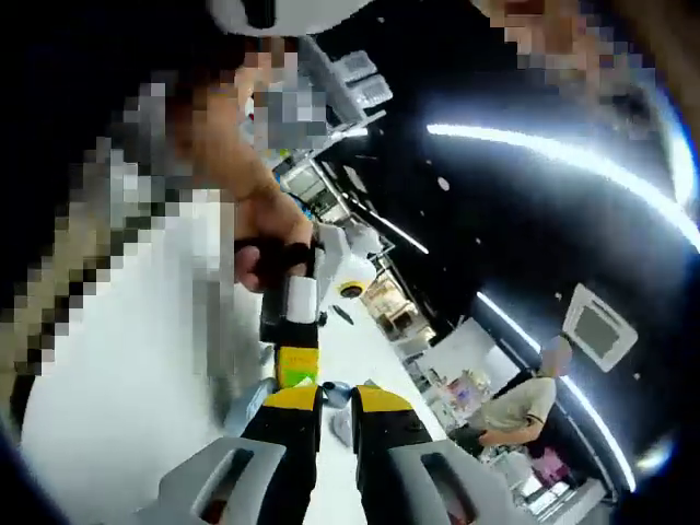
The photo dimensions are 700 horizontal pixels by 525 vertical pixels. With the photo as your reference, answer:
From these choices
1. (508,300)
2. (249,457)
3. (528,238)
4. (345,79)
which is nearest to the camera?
(249,457)

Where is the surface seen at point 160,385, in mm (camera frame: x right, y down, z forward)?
(-94, 56, 82)

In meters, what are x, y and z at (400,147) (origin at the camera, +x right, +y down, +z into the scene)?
(0.973, -2.130, 3.254)

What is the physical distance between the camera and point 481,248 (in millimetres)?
3099

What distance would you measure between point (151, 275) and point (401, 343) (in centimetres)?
247.3

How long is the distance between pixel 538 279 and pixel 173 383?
11.020 feet

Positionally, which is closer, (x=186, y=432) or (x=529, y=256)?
(x=186, y=432)

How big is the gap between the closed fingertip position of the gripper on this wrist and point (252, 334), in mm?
118

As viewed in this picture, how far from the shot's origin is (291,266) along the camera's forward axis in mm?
180

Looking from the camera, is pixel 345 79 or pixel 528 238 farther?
pixel 528 238

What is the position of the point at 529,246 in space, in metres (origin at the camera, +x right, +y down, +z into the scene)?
(2.273, -0.368, 2.076)

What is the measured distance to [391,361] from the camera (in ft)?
2.61

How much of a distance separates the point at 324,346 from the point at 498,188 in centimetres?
276.5

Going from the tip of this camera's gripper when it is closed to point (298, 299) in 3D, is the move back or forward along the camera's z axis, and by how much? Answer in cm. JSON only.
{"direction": "forward", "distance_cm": 3.9}

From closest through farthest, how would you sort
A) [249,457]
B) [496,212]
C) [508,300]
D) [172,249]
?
1. [249,457]
2. [172,249]
3. [496,212]
4. [508,300]

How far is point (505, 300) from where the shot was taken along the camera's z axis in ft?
10.38

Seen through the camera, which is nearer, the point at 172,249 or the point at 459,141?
the point at 172,249

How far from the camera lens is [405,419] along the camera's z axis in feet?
0.24

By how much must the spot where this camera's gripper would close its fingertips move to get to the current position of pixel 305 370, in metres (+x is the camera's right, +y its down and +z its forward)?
(-0.037, 0.012, 0.029)

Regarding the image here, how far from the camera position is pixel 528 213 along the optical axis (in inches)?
72.54

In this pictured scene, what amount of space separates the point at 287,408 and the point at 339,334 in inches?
15.60

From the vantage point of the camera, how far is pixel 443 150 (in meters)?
2.50

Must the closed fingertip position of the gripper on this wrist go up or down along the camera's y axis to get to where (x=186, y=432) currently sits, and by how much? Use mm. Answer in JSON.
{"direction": "down", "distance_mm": 23}

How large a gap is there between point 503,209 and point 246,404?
3.03 m

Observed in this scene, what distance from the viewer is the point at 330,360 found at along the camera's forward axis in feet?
1.06

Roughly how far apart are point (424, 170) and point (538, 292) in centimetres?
248.7

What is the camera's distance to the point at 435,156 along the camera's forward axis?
8.946ft
